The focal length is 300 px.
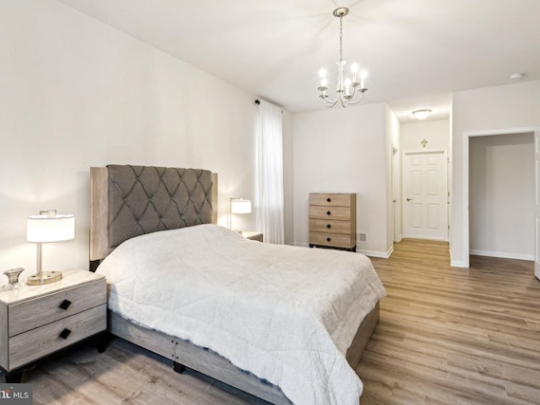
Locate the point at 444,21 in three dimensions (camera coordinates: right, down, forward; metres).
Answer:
(1.51, -1.57, 2.57)

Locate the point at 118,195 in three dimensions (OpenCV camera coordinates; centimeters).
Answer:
(-129, -6, 253)

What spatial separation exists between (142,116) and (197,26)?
3.26 ft

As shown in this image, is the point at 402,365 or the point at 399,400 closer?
the point at 399,400

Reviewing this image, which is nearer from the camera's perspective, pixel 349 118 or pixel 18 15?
pixel 18 15

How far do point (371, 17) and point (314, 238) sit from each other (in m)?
3.50

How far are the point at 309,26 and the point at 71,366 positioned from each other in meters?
3.27

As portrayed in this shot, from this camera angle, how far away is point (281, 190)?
205 inches

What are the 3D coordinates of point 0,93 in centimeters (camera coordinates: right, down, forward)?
(-182, -74, 201)

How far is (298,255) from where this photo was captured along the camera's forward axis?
8.46 ft

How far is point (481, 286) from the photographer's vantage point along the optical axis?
142 inches

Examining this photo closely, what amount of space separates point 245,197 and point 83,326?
2.70 meters

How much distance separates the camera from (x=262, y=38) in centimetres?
287

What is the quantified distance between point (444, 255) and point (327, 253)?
3.63 m

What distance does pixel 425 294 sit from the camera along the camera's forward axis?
11.1 feet

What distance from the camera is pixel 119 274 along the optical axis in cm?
227

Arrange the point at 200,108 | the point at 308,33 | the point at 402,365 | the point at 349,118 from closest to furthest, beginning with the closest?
the point at 402,365
the point at 308,33
the point at 200,108
the point at 349,118

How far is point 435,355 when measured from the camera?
2181 mm

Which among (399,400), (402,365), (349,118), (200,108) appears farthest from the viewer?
(349,118)

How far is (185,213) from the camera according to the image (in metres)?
3.16

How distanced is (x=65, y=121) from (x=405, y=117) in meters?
5.90

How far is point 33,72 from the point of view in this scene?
2.18 metres

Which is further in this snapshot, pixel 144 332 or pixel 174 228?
pixel 174 228
